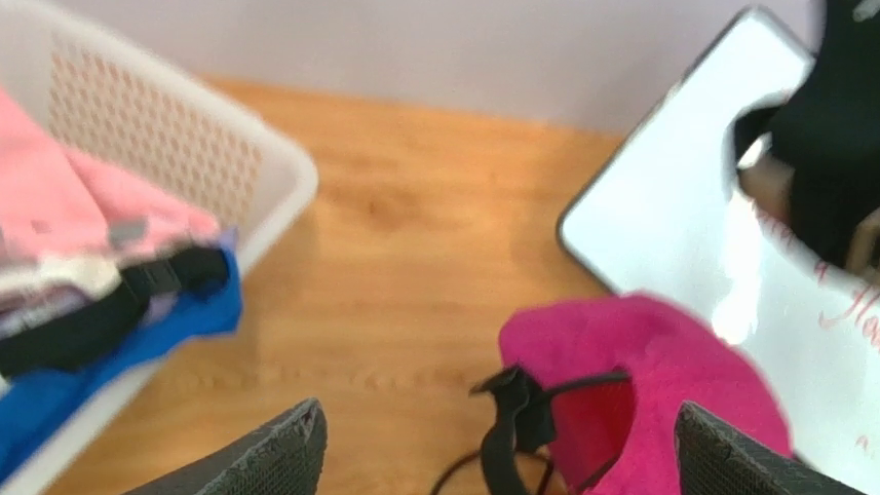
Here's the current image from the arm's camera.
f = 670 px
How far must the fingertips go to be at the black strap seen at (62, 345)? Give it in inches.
9.3
